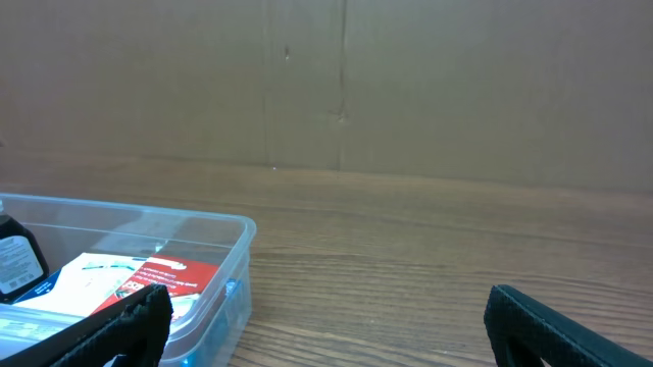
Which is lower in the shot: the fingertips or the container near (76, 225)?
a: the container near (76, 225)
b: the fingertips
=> b
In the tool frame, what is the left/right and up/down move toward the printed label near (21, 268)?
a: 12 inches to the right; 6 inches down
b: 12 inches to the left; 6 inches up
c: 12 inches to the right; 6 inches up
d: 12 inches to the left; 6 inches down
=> d
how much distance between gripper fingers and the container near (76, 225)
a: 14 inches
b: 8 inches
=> a
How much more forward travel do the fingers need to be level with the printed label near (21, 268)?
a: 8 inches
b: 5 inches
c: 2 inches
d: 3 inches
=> a
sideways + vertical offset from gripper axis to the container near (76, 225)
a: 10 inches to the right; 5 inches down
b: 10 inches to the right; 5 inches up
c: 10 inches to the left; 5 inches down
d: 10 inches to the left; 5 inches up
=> c
